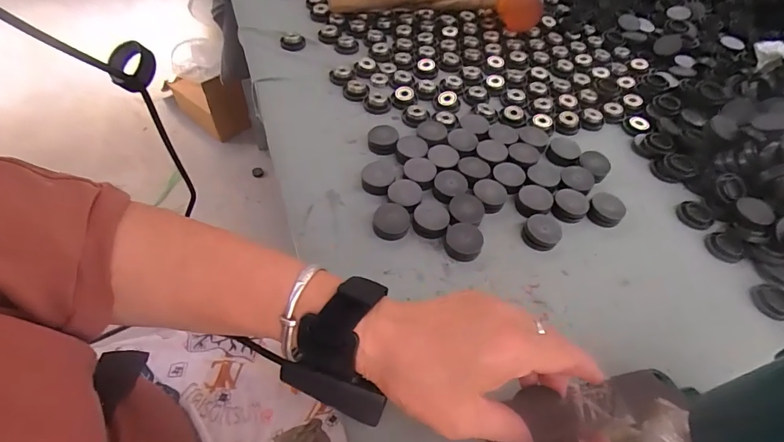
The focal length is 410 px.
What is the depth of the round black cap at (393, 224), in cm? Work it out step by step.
Opposite edges: (372, 222), (410, 222)
True size ≈ 3.5 cm
Size in pixels = 410 - 372 = 38 px
Depth = focal length × true size / size in pixels = 410 × 3.5 / 38 = 37.8 cm
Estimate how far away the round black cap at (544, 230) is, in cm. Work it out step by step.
Opposite edges: (521, 232), (562, 232)
True size ≈ 3.8 cm
Size in pixels = 562 - 521 = 41 px
Depth = focal length × true size / size in pixels = 410 × 3.8 / 41 = 38.0 cm
